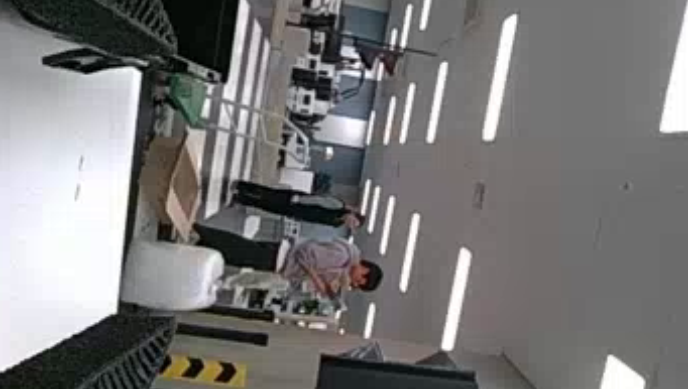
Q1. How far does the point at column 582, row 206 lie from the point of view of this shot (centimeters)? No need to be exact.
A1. around 279 cm

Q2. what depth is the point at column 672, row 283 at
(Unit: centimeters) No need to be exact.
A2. around 200 cm

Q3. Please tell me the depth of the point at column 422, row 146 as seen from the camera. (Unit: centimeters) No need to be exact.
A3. around 738 cm

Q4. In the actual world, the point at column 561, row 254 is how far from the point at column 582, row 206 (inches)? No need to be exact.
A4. around 14 in

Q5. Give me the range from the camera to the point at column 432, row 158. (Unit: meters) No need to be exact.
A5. around 6.61 m

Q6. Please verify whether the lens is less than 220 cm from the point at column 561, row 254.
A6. no

